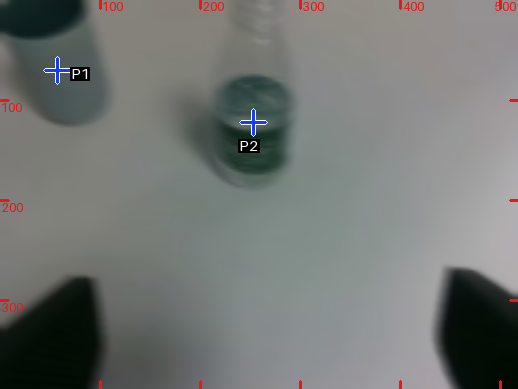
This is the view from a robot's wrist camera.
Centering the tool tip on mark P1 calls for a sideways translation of 155mm left.
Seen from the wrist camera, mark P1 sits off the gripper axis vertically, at 12mm up.
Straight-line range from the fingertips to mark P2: 246mm.
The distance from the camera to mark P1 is 398mm.
